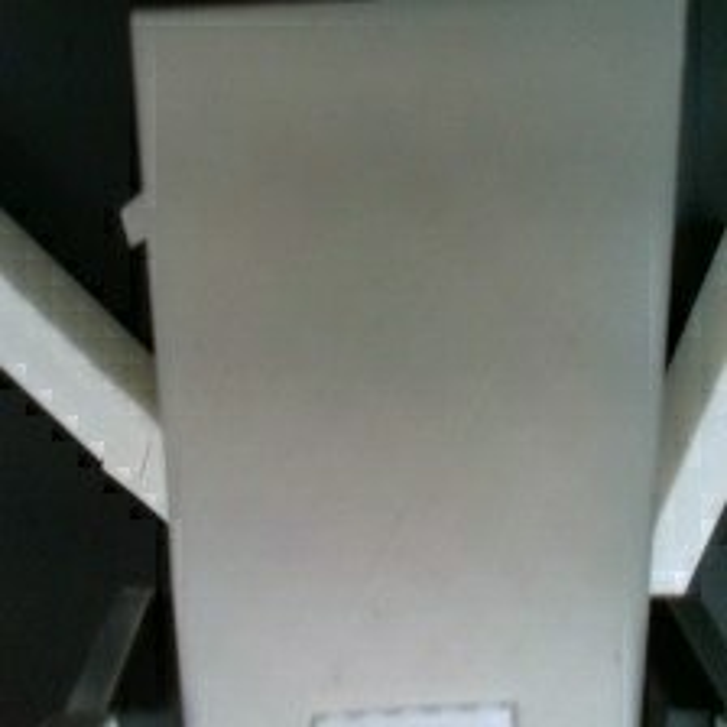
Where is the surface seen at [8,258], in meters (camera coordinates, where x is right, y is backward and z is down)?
(-0.145, -0.207, -0.023)

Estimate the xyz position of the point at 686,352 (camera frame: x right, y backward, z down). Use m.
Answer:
(0.134, -0.217, -0.001)

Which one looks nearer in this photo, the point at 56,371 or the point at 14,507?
the point at 56,371

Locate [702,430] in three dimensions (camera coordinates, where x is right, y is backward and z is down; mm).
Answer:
(128, -198, 16)

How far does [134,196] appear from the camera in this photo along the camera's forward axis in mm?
222

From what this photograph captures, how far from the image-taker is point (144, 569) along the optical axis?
24.7 centimetres

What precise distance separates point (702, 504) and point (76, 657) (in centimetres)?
28.6

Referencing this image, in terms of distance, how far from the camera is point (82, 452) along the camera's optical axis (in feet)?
0.781

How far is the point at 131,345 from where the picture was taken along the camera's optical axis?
0.222m

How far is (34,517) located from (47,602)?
2.5cm

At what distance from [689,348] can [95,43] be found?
0.842 feet

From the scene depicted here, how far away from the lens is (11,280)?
0.668 ft

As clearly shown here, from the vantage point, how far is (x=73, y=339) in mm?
207

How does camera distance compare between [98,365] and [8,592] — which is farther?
[8,592]

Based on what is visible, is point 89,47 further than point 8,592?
No

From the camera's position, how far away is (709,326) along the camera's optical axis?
208 mm

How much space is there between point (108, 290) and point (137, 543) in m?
0.069

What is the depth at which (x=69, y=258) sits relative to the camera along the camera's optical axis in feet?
0.741

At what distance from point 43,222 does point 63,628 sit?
0.367 feet

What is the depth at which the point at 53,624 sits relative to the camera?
0.828ft
